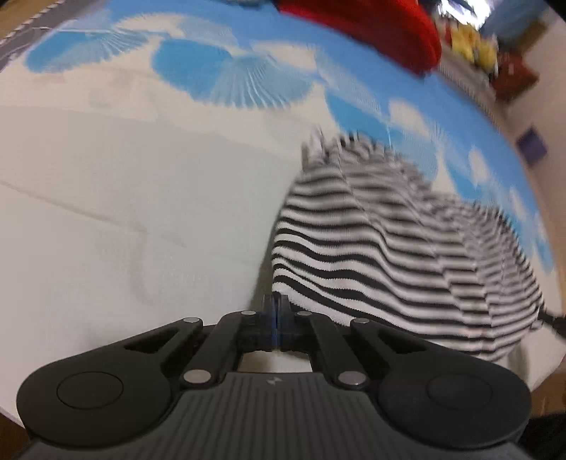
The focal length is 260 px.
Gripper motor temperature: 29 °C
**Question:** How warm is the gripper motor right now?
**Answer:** 29 °C

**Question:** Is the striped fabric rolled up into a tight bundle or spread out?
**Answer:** It is loosely spread out, with some folds and bunching.

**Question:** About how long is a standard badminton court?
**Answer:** About 13.4 metres

**Question:** Which is nearer in depth, point (x=263, y=131) or point (x=247, y=235)?
**Answer:** Point (x=247, y=235)

**Question:** How much extra distance from the camera does point (x=476, y=169) have compared with the point at (x=88, y=212)? A rough figure will do.
**Answer:** About 13 inches

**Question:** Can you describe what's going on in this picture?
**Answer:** A black gripper is at the edge of a black-and-white striped piece of fabric lying on a white surface with blue fan-like patterns. Something red and some blurry colorful items are visible toward the top of the view.

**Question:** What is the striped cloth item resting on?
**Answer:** A white surface with blue patterns

